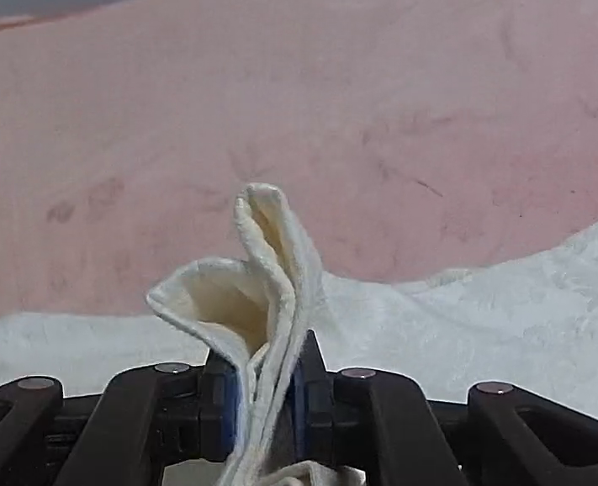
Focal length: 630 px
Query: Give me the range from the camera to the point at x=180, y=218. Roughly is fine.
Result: 0.33 metres.
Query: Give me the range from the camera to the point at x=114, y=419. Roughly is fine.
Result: 0.09 metres.
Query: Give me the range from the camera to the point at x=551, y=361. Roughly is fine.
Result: 0.23 metres.
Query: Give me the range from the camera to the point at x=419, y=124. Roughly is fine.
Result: 0.42 metres.
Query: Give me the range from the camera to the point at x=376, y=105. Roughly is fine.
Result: 0.44 metres.
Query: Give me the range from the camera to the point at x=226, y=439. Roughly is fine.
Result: 0.10 metres.
